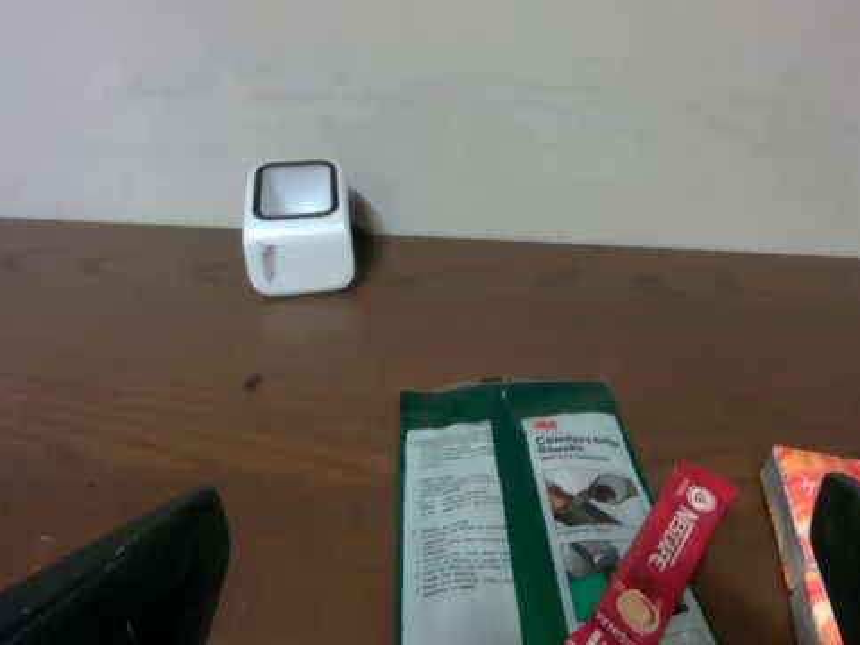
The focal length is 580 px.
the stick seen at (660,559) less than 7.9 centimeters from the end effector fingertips No
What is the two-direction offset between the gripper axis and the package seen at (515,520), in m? Move the gripper 0.002 meters to the right and 0.138 meters down.
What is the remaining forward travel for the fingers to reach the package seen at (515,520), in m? It's 0.148 meters.
